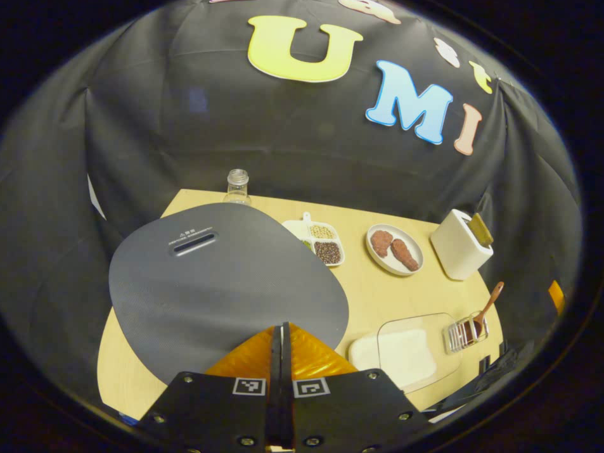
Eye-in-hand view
viewer distance to the point at column 443, row 159 (metres) = 0.614
distance camera to the point at column 402, row 153 (metres) = 0.607
the point at column 232, row 156 camera distance (metres) = 0.566
the point at column 299, row 189 distance from the point at column 324, row 86 (metres) = 0.398
lens-to-point at column 299, row 189 distance (metres) = 0.685
